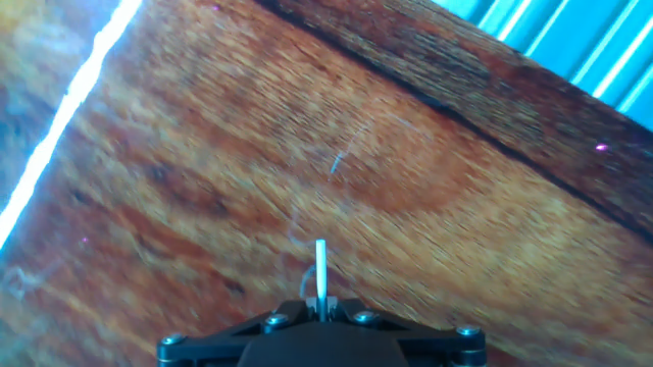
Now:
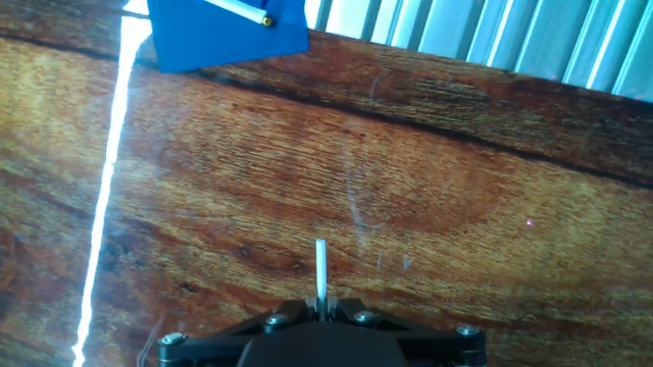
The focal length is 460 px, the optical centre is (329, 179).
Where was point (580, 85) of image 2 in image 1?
[588, 91]
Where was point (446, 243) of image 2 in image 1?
[391, 225]
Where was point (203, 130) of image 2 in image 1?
[155, 17]
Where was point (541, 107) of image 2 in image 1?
[539, 104]
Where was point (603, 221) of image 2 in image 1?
[564, 247]
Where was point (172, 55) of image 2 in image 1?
out of view
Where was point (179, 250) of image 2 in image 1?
[81, 149]
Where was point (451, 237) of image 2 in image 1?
[399, 220]
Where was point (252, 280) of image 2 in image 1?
[157, 209]
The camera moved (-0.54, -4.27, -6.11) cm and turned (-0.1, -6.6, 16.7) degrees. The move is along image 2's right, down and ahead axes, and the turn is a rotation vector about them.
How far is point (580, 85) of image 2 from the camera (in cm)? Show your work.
Same point in image 1: (588, 91)
Lens distortion: small
Without the rotation = (588, 91) rotated by (0.1, 6.6, -16.7) degrees = (622, 0)
Shift in y = 0 - 85 = -85 px
Pixels from centre = 0 - 179 = -179 px
Depth = (focal length * move down - pixels from centre * move ahead) / shift = (460 * (-4.27) - (-179) * (-6.11)) / (-85) = (-1964.2 - 1093.69) / (-85) = -3057.89 / (-85) = 36.0 cm
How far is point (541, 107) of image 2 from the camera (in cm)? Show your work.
Same point in image 1: (539, 104)
Lens distortion: small
Without the rotation = (539, 104) rotated by (0.1, 6.6, -16.7) degrees = (573, 30)
Shift in y = 30 - 107 = -77 px
Pixels from centre = 30 - 179 = -149 px
Depth = (focal length * move down - pixels from centre * move ahead) / shift = (460 * (-4.27) - (-149) * (-6.11)) / (-77) = (-1964.2 - 910.39) / (-77) = -2874.59 / (-77) = 37.3 cm
